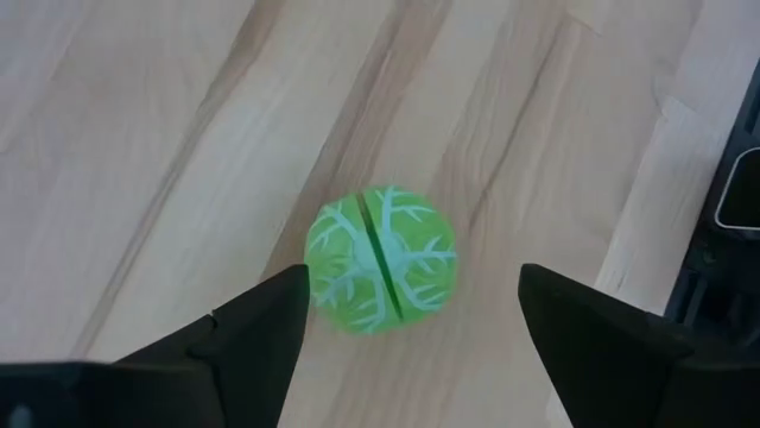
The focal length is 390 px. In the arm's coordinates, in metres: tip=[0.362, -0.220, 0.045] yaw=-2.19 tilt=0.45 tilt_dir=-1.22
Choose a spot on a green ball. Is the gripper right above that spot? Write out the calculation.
Green ball: pixel (380, 276)
Spot straight below the gripper: (409, 281)
Error right in the picture: about -0.010 m
Error up in the picture: about 0.002 m
Picture right, in the arm's axes = (cos(yaw), sin(yaw)) = (cos(-2.19), sin(-2.19)) = (-0.580, -0.814)
Picture up, in the arm's axes = (-sin(yaw), cos(yaw)) = (0.814, -0.580)
Move = error right * picture right + error up * picture up = -0.010 * (-0.580, -0.814) + 0.002 * (0.814, -0.580) = (0.007, 0.007) m
Goal = tip + move = (0.362, -0.220) + (0.007, 0.007) = (0.369, -0.213) m
Length of the move = sqrt(0.007^2 + 0.007^2) = 0.010 m
Lined up (within 0.02 m)? 0.010 < 0.02, so yes
